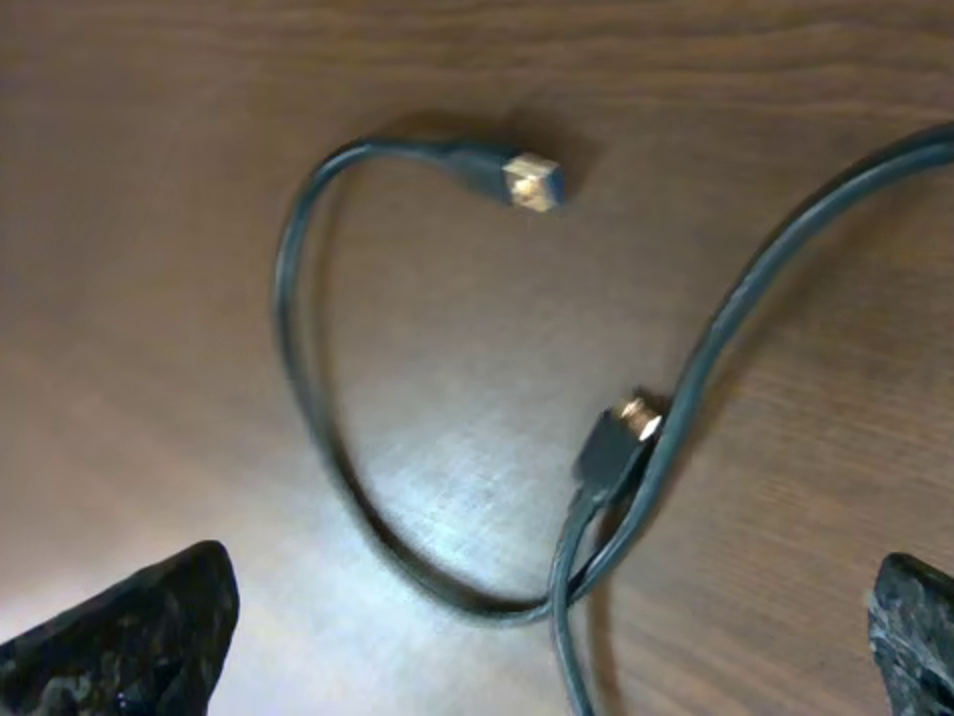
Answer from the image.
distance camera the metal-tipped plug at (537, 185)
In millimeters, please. Somewhere near 165 mm.
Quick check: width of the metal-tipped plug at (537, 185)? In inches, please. Around 0.6 in across.
